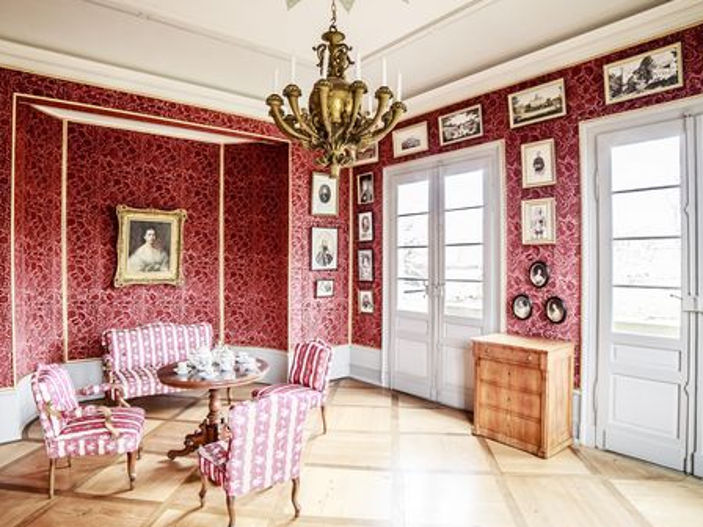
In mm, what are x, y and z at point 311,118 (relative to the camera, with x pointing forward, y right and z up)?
(2586, -236, 838)

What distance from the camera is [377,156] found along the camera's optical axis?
21.0ft

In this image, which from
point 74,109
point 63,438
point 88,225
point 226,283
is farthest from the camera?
point 226,283

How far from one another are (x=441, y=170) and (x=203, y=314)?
387cm

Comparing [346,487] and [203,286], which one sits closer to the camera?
[346,487]

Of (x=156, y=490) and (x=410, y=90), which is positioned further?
(x=410, y=90)

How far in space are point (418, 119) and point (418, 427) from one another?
378cm

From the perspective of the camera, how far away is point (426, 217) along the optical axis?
5802 millimetres

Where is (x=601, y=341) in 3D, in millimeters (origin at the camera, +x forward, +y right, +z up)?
(4236, 2299, -717)

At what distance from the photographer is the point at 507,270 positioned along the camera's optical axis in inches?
195

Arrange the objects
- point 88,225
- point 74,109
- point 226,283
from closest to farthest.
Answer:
1. point 74,109
2. point 88,225
3. point 226,283

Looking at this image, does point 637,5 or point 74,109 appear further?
point 74,109

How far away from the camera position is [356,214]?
6693 mm

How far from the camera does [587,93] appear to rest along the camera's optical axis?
435 cm

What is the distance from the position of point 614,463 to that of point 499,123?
3.51 meters

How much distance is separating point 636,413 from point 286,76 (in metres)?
4.77

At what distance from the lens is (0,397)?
4.15 meters

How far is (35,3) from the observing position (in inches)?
139

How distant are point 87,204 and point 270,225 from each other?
7.72 feet

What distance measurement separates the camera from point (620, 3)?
3.72m

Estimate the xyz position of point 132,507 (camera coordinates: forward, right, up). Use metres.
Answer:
(3.15, -1.57, -1.75)

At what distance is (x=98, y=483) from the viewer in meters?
3.48

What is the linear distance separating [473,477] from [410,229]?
319 centimetres
